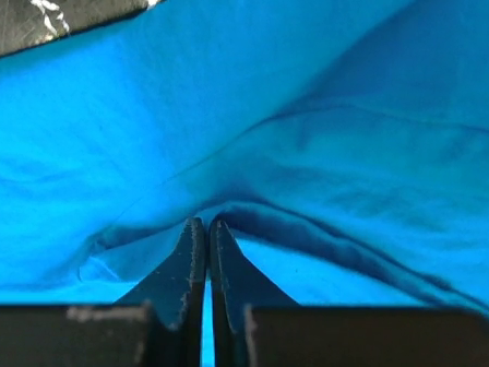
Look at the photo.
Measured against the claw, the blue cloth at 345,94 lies right.
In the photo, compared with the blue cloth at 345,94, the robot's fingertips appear lower.
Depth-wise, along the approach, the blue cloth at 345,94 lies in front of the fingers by 2cm.
